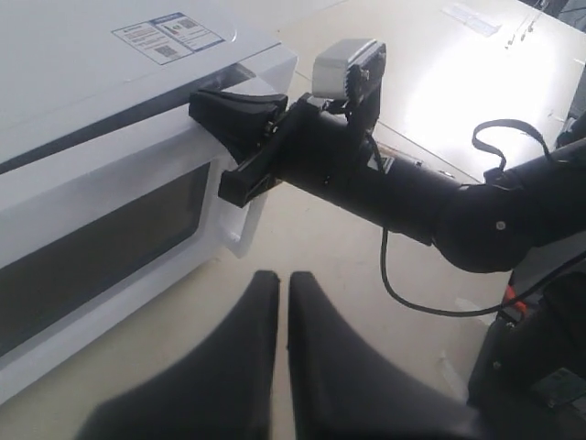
The estimated depth of point (412, 50) from the camera is 122.1 cm.
Between point (479, 60) and point (20, 303), the greater distance from the camera belongs to point (479, 60).
Going straight from point (479, 60) to point (305, 232) covers 92.8 cm.
In the comparison between point (58, 47) and point (542, 209), the closer to the camera is point (542, 209).
Point (305, 232) lies at roughly 66.8 cm from the camera.
From point (58, 47) to point (385, 192) it is 30.0 cm.
Seen from the camera, point (385, 192) lies at a depth of 34.9 cm.
